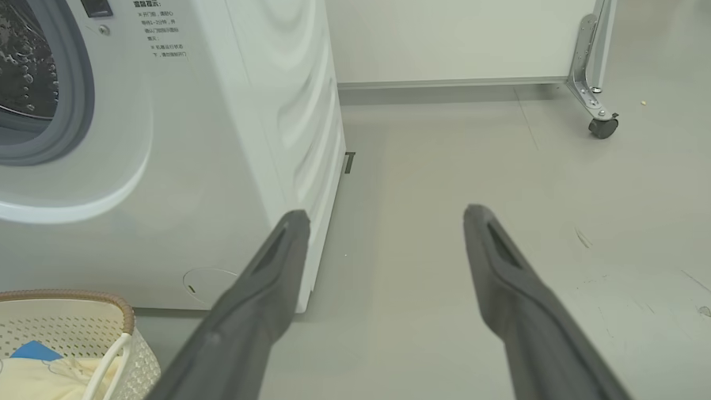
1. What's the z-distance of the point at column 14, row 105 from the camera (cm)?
47.9 centimetres
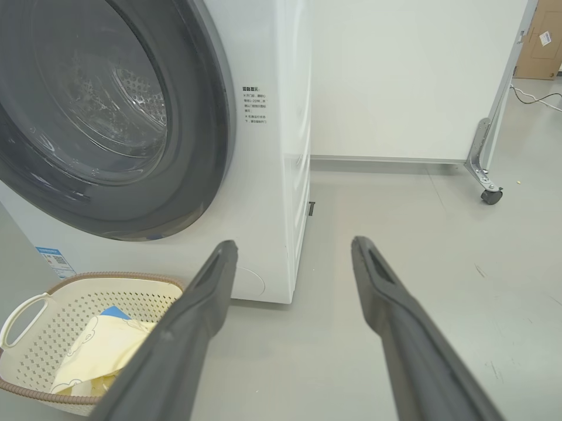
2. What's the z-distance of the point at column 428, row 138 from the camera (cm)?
102.9 centimetres
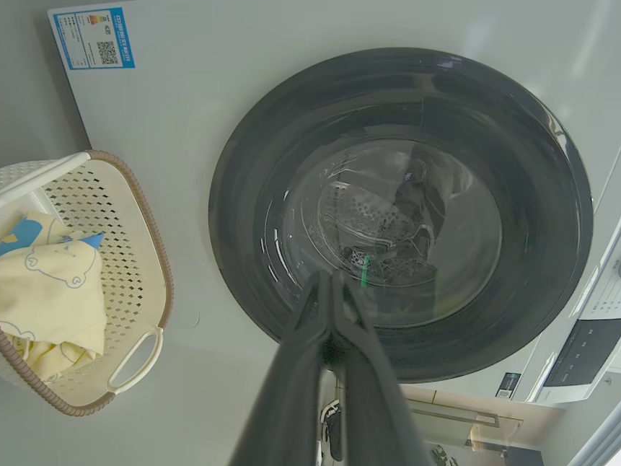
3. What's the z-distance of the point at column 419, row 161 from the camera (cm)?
44.4 centimetres
